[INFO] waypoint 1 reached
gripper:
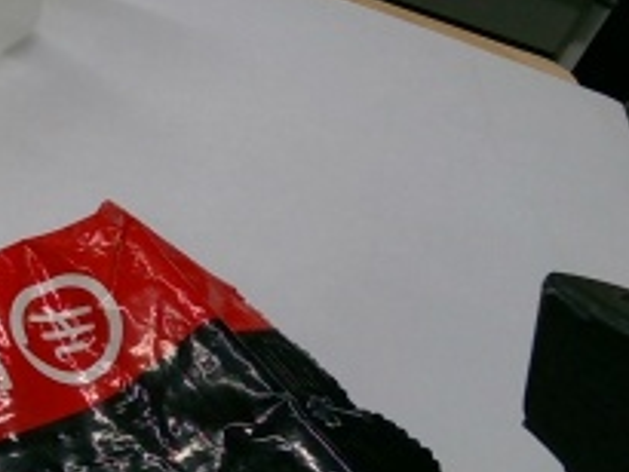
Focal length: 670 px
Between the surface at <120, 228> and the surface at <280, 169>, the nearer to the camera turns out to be the surface at <120, 228>.
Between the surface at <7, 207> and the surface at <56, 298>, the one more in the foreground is the surface at <56, 298>.
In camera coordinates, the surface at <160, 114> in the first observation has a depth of 10.3 inches.
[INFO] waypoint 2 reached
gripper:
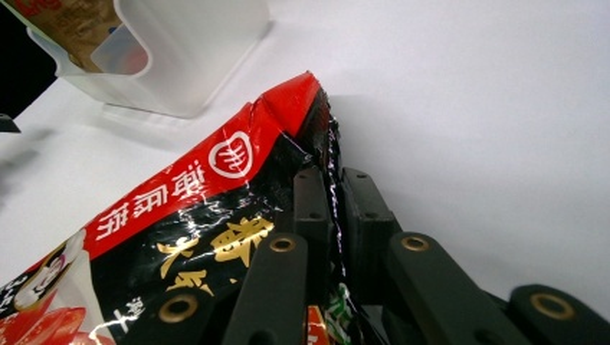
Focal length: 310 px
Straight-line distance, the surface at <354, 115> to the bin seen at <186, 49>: 5.3 inches.
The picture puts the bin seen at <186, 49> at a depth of 8.7 inches.
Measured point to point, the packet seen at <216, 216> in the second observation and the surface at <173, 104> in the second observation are 5.5 inches apart.
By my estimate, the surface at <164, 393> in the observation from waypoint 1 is 5.4 inches from the camera.
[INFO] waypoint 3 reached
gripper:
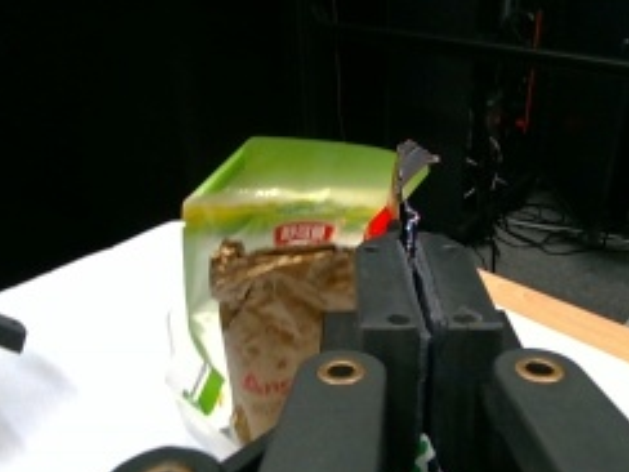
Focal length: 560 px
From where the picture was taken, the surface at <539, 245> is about 72.6 inches away.
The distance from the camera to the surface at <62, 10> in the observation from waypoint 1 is 11.8 inches.
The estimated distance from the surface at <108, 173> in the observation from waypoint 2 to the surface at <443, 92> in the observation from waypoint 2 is 10.3 inches.
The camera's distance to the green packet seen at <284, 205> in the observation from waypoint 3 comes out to 13.6 inches.
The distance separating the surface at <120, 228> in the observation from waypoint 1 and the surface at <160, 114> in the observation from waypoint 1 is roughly 4.5 inches.
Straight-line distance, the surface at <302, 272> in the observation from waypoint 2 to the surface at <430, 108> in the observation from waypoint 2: 4.7 inches.
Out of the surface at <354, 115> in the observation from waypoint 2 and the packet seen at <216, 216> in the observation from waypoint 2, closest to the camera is the packet seen at <216, 216> in the observation from waypoint 2.
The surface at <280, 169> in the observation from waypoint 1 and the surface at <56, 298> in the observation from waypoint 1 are 5.1 inches apart.
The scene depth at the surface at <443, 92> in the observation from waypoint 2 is 6.0 inches.
